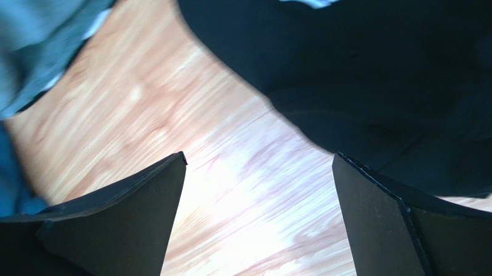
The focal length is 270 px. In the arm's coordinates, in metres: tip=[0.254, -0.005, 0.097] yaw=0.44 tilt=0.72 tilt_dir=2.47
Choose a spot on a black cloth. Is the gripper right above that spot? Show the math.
Black cloth: pixel (387, 68)
Spot straight below the gripper: (295, 125)
Offset right in the image ≈ 0.066 m
Offset up in the image ≈ 0.047 m
Image right, in the arm's axes = (cos(yaw), sin(yaw)) = (cos(0.44), sin(0.44)) = (0.905, 0.426)
Image up, in the arm's axes = (-sin(yaw), cos(yaw)) = (-0.426, 0.905)
Move = offset right * image right + offset up * image up = 0.066 * (0.905, 0.426) + 0.047 * (-0.426, 0.905) = (0.040, 0.071) m
New position = tip + move = (0.254, -0.005) + (0.040, 0.071) = (0.294, 0.066) m
Length of the move = sqrt(0.040^2 + 0.071^2) = 0.081 m
Lined up (within 0.02 m)? 0.081 >= 0.02, so no
